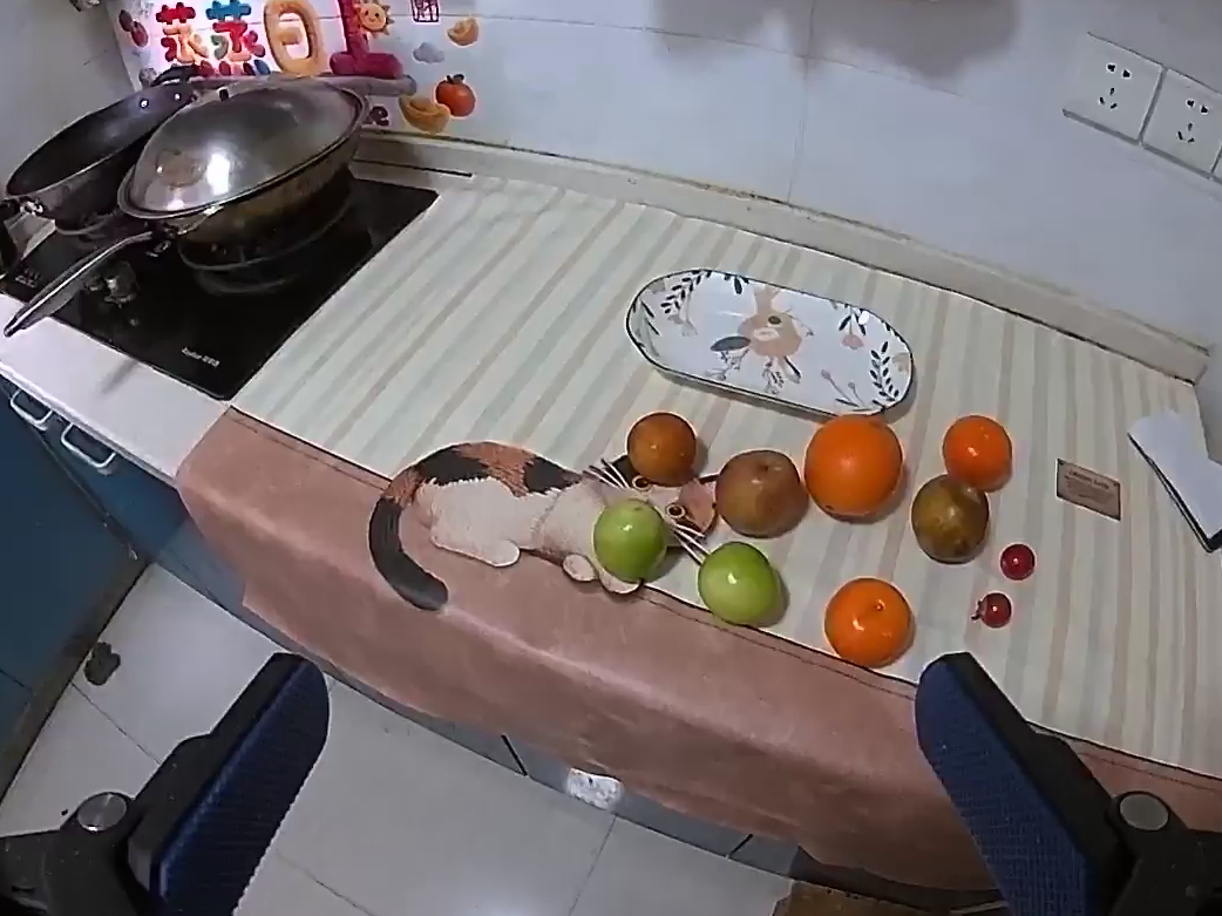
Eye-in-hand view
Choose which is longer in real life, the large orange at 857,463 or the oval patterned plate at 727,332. the oval patterned plate
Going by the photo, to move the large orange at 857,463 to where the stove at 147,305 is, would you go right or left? left
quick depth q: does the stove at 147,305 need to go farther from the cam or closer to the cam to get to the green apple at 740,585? closer
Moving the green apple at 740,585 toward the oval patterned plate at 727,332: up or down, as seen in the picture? up
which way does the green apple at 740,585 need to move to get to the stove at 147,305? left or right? left
